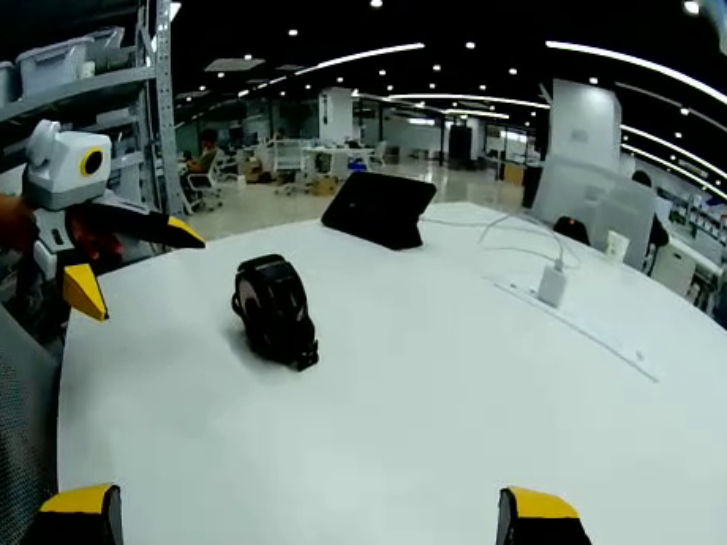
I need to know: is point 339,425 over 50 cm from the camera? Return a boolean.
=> false
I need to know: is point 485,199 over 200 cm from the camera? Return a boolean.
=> true
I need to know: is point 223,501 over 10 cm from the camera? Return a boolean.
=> true
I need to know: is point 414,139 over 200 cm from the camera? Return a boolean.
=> true
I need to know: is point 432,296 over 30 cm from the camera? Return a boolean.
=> true
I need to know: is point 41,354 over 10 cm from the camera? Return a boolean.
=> true
